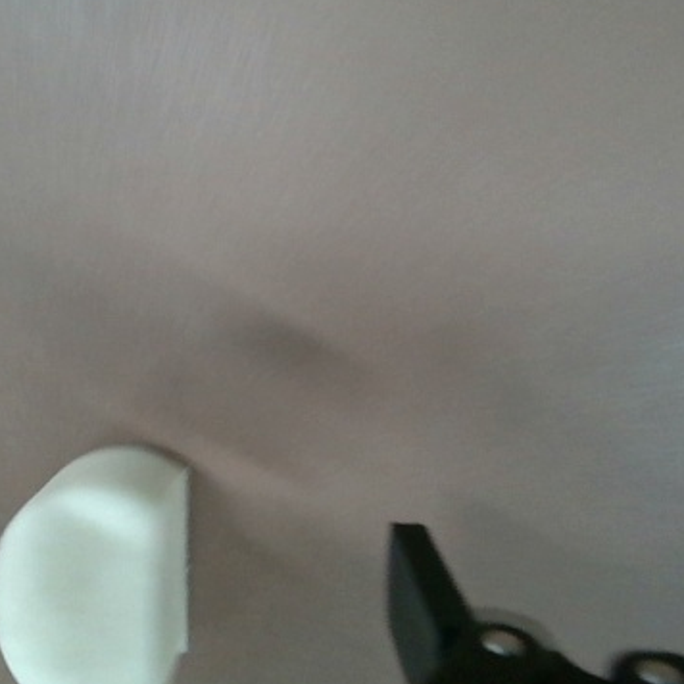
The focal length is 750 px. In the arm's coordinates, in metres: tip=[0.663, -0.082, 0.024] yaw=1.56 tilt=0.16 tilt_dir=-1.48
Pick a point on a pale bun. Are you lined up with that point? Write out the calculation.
Pale bun: at (91, 592)
Where the gripper would land: (208, 524)
Gap right in the picture ≈ -0.022 m
Gap up in the picture ≈ -0.005 m
Picture right, in the arm's axes = (cos(yaw), sin(yaw)) = (cos(1.56), sin(1.56)) = (0.011, 1.000)
Picture up, in the arm's axes = (-sin(yaw), cos(yaw)) = (-1.000, 0.011)
Move = gap right × picture right + gap up × picture up = -0.022 × (0.011, 1.000) + (-0.005) × (-1.000, 0.011) = (0.005, -0.022) m
New position = tip + move = (0.663, -0.082) + (0.005, -0.022) = (0.668, -0.104) m
Length of the move = √(0.005² + (-0.022)²) = 0.023 m
Lined up (within 0.02 m)? 0.023 ≥ 0.02, so no
